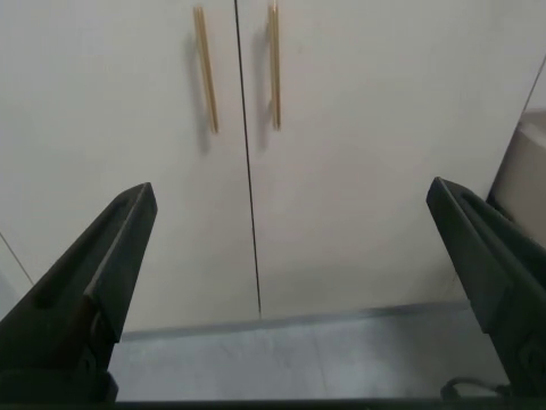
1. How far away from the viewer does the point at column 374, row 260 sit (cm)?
about 69.0 cm
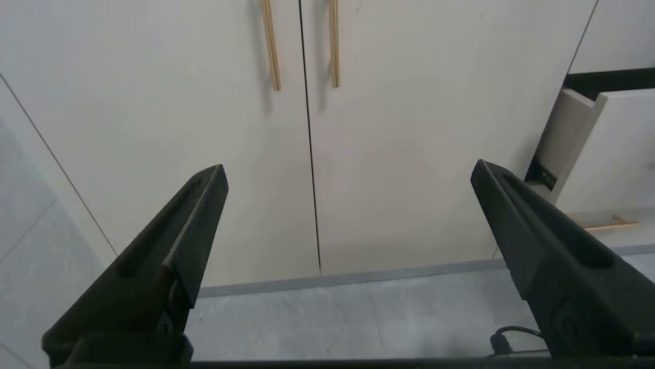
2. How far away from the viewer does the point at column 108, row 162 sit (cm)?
about 51.3 cm
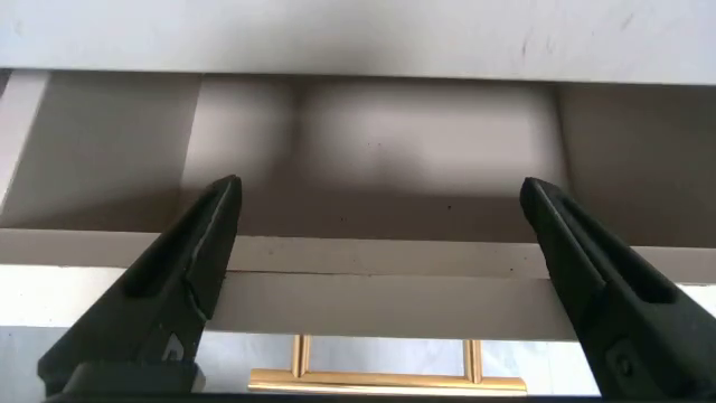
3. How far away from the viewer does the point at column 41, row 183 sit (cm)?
about 17.4 cm
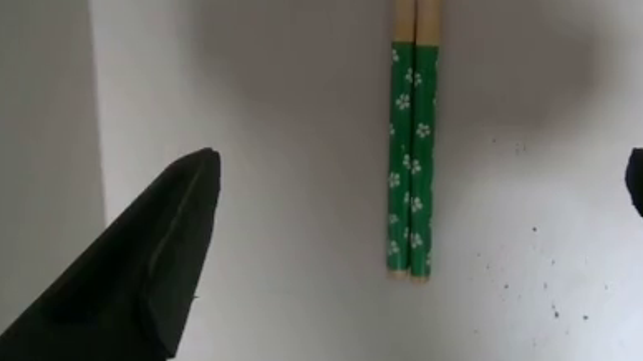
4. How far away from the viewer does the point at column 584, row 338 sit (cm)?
about 20.0 cm
